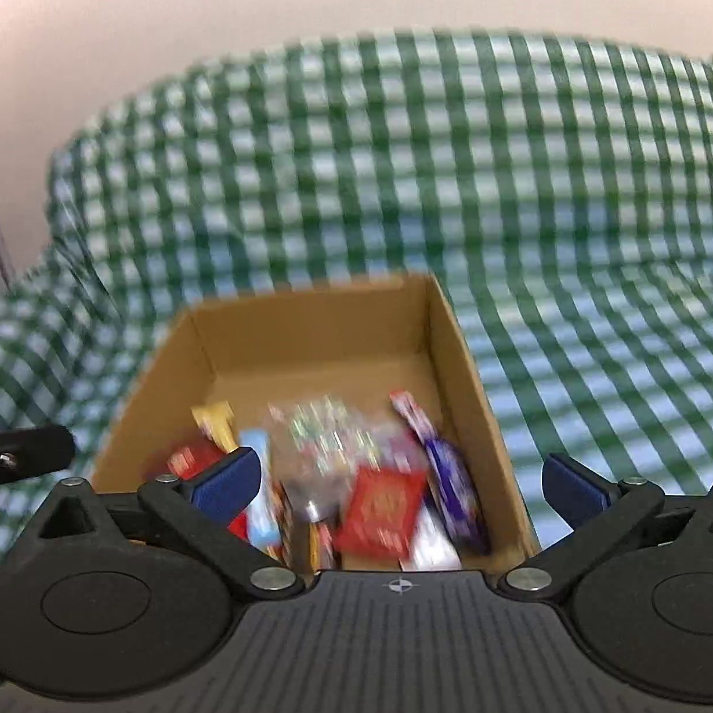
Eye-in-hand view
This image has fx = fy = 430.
Does the red square packet near (x=378, y=525) fit in 30 mm of space side to side?
=> no
The purple packet near (x=456, y=497) — depth?
=> 305 mm or so.
Where along the depth axis is the cardboard box, counting from the camera?
=> 495 mm from the camera.
